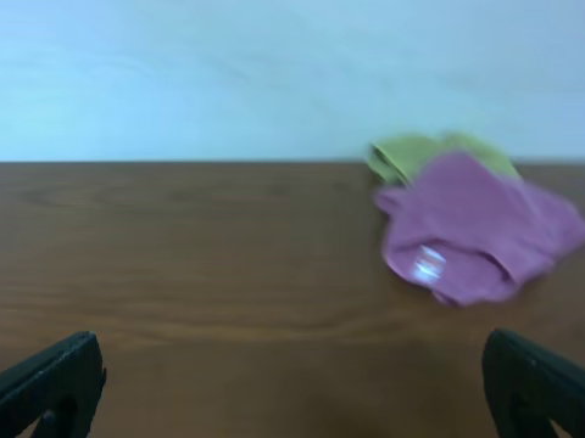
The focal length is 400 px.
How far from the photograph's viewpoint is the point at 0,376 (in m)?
0.07

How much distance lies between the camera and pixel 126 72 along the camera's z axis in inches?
22.11

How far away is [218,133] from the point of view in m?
0.61

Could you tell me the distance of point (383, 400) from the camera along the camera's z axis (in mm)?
296

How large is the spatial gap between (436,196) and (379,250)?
0.277 ft

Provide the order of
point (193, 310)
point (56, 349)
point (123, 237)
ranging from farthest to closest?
1. point (123, 237)
2. point (193, 310)
3. point (56, 349)

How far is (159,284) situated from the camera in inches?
15.42

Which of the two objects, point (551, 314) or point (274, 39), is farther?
point (274, 39)

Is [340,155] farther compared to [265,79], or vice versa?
[340,155]

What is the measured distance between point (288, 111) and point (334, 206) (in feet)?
0.57

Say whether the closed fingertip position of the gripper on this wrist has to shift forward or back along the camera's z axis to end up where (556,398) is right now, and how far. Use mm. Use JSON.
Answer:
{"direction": "back", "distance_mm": 25}

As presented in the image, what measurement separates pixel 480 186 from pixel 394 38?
10.08 inches

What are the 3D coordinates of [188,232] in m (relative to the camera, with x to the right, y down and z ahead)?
(-0.122, 0.016, 0.462)

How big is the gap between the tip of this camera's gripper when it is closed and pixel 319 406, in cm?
22.3

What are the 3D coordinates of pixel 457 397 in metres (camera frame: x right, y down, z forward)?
(0.125, 0.135, 0.299)

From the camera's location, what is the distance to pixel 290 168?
1.975 ft

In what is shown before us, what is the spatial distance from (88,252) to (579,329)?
1.609ft

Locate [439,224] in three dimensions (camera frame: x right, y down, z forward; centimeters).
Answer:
(14.4, 0.5, 39.0)

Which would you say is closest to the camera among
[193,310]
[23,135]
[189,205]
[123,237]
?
[193,310]

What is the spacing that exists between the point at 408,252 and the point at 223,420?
0.23m

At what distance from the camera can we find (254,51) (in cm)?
54.9

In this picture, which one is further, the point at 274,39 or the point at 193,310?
the point at 274,39

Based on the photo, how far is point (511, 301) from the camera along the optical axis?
384 mm

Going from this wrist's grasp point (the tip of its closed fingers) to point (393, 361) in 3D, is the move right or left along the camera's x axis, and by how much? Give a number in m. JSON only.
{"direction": "right", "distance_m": 0.084}

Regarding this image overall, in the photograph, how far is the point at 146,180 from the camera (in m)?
0.56

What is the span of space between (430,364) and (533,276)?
17.4 cm

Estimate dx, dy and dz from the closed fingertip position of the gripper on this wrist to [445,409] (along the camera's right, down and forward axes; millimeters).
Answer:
(114, 106, 196)
